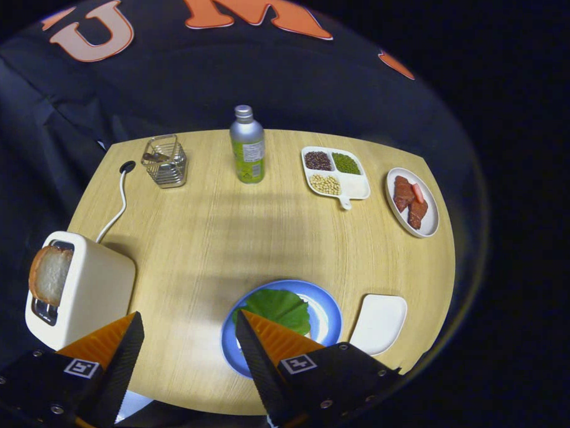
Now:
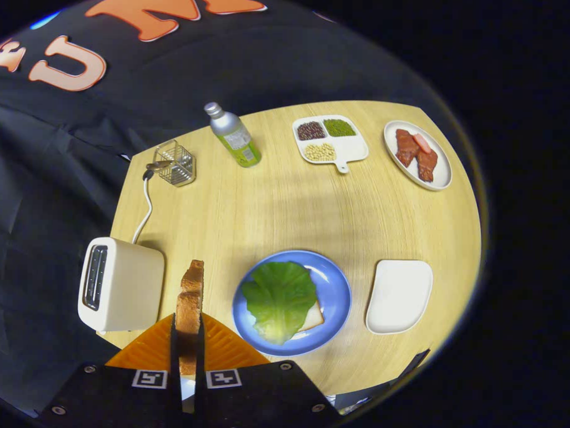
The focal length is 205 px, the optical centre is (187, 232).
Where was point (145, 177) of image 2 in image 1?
[123, 170]
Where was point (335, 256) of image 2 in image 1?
[328, 287]
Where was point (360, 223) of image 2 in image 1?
[352, 258]
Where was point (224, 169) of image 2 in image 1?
[219, 180]
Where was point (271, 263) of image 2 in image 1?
[267, 290]
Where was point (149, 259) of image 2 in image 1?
[120, 267]
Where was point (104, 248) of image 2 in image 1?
[68, 246]
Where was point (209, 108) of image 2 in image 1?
[240, 110]
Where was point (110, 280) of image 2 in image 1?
[75, 287]
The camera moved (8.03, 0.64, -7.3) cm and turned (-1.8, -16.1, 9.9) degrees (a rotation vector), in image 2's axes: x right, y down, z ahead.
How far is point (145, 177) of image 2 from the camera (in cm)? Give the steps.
Match in image 1: (123, 170)
Lens distortion: too large to triangulate
Depth by eye ≈ 68.3 cm
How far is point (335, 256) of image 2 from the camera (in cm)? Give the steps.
Match in image 1: (328, 287)
Lens distortion: too large to triangulate
Depth by eye ≈ 28.5 cm
